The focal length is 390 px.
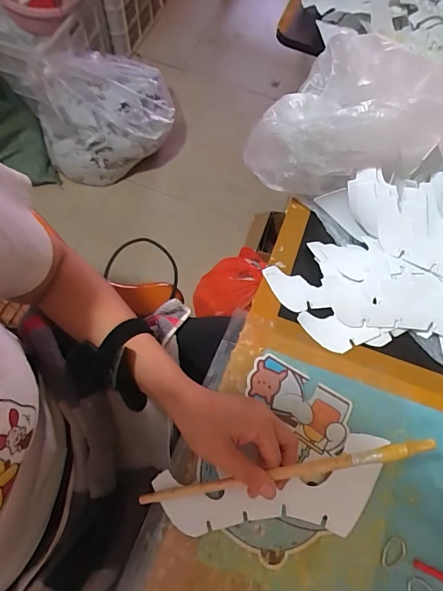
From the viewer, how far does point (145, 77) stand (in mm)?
1324

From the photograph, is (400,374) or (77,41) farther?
(77,41)

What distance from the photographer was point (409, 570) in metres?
0.367

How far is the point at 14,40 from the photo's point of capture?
50.61 inches

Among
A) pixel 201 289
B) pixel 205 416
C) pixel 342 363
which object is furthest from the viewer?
pixel 201 289

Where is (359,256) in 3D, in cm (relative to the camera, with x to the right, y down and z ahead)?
(16.4, -4.7, 46.0)

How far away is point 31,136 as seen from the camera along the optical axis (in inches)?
51.48

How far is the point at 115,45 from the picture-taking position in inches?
59.54

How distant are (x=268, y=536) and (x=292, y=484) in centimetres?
5.2

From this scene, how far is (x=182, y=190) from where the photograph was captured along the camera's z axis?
144.9cm

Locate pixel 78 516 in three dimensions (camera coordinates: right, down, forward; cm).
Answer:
(-17.3, 26.6, 46.8)

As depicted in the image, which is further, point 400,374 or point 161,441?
point 161,441

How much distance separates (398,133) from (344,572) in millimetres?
433

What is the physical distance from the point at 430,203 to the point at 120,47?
1.527 m

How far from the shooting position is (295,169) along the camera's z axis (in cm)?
44.4

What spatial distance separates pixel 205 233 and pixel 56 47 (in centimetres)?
78.7

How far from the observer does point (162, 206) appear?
1.445 meters

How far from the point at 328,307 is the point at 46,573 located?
0.431 metres

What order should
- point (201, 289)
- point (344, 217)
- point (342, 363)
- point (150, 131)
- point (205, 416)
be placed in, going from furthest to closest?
point (150, 131) > point (201, 289) > point (344, 217) > point (342, 363) > point (205, 416)

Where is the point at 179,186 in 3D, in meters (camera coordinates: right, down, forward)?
(-0.156, -0.407, 1.449)

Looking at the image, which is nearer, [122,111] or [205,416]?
[205,416]

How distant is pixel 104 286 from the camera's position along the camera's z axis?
420mm

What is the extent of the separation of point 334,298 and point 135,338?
231 millimetres
